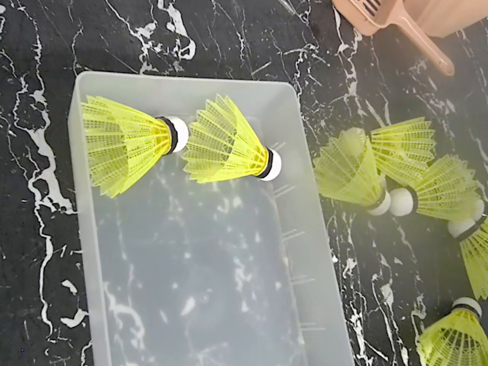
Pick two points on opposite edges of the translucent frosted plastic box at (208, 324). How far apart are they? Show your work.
Real size ≈ 17.6 cm
Edges: (92, 342), (341, 304)
Apparent size = sqrt((341 - 92)^2 + (342 - 304)^2) = 252 px
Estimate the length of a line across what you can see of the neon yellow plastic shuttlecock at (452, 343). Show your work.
Real size ≈ 6.4 cm
Edges: (418, 353), (485, 334)
Apparent size = sqrt((485 - 418)^2 + (353 - 334)^2) = 70 px
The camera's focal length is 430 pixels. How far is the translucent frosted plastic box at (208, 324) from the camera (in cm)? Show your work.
Distance from the camera = focal length * real size / apparent size = 430 * 17.6 / 252 = 30.0 cm
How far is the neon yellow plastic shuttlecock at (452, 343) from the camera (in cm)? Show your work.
Distance from the camera = focal length * real size / apparent size = 430 * 6.4 / 70 = 39.3 cm
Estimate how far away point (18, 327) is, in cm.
27.5
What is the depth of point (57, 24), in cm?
33.6
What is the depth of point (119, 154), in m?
0.278
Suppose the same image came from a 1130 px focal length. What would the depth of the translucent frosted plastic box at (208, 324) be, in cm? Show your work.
Distance from the camera = focal length * real size / apparent size = 1130 * 17.6 / 252 = 78.9 cm
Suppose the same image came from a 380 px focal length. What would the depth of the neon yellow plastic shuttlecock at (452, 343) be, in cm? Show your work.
Distance from the camera = focal length * real size / apparent size = 380 * 6.4 / 70 = 34.7 cm
